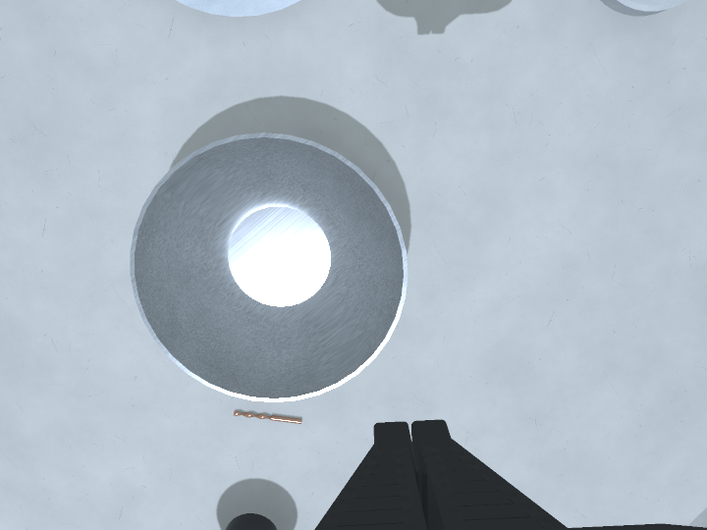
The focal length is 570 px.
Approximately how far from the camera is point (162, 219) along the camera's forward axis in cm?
39.9

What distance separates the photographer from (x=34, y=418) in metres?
0.481

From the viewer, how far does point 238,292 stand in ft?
1.475

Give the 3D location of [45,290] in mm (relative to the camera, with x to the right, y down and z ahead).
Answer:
(-247, 20, 455)

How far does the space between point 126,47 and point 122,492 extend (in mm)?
370

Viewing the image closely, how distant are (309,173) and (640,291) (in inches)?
11.01

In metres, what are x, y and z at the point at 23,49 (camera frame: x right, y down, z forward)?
(-0.241, -0.157, 0.412)

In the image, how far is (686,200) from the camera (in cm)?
43.7

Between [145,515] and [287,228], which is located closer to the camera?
[287,228]

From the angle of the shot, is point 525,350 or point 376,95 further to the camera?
point 525,350

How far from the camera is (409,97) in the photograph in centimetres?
42.0

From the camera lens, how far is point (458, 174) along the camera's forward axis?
0.433 m

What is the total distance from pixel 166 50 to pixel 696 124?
0.396 meters

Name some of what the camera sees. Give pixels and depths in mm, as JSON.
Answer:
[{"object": "bowl", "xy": [268, 267], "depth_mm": 446}]

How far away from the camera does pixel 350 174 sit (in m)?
0.386

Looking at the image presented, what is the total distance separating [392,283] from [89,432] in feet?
0.967

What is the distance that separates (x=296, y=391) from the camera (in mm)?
416

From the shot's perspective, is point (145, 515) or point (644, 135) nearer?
point (644, 135)
